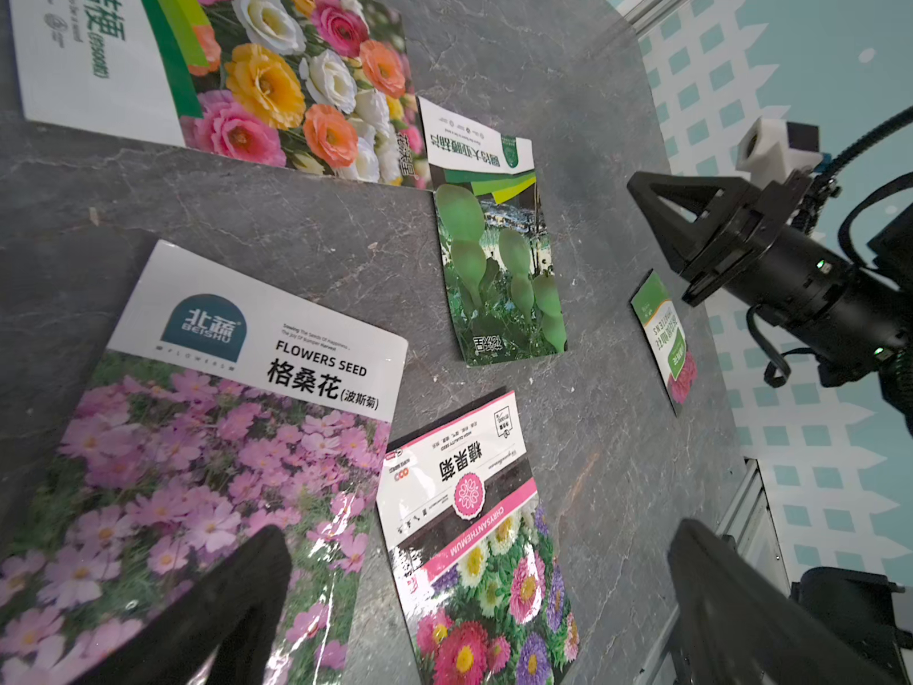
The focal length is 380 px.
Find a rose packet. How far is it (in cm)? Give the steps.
Pixel: (652, 303)
Endpoints: (644, 282), (688, 394)
Apparent size = sqrt((688 - 644)^2 + (394 - 282)^2) = 120 px
True size: about 14.5 cm
Distance = focal length * true size / apparent size = 380 * 14.5 / 120 = 45.9 cm
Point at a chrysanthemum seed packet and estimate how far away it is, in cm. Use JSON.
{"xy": [473, 555], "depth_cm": 22.0}
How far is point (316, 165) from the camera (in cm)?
20.2
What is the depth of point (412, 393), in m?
0.215
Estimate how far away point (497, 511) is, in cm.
23.9
